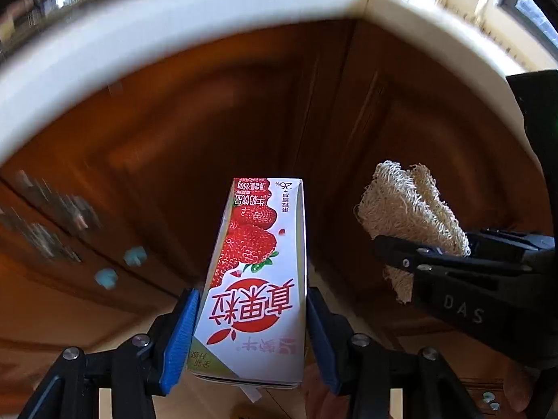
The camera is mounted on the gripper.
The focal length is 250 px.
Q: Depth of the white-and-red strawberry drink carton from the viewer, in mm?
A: 114 millimeters
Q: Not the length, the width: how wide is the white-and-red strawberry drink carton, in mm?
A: 48 millimeters
